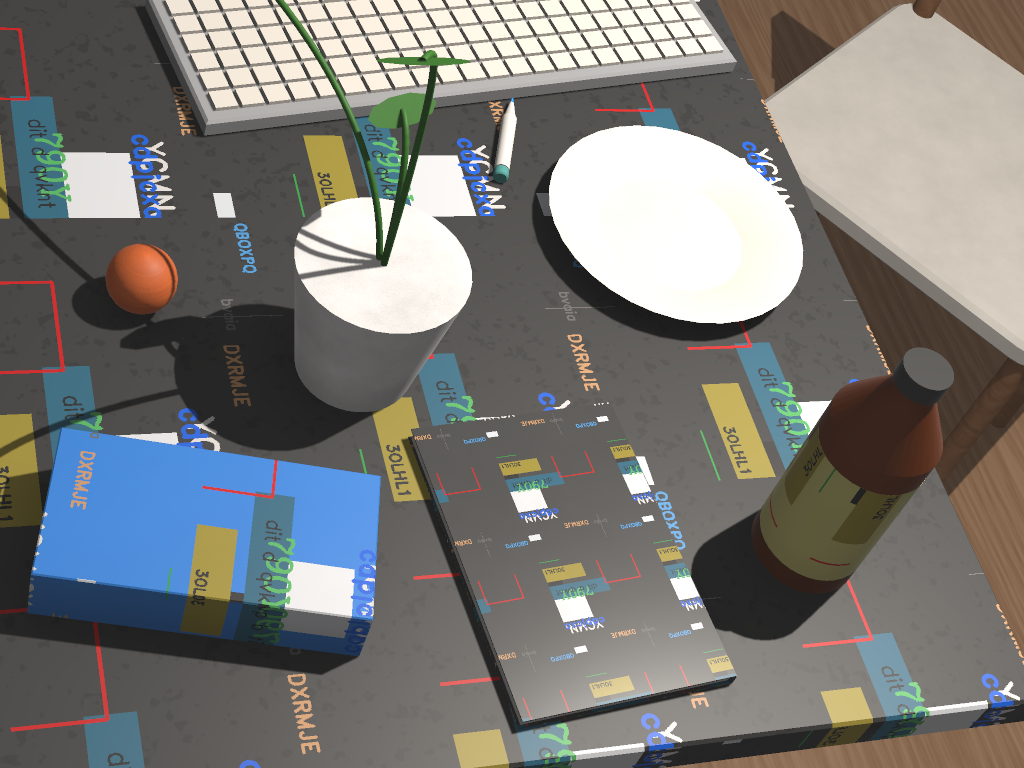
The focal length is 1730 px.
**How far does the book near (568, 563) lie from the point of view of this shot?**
The depth is 101.8 centimetres.

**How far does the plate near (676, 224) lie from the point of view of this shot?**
The depth is 123.1 centimetres.

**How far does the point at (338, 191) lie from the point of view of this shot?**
The depth is 117.0 centimetres.

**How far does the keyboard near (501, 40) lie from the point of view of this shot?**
The depth is 129.1 centimetres.

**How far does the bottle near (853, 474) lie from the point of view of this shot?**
The depth is 97.8 centimetres.

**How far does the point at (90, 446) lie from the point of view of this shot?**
The depth is 94.4 centimetres.

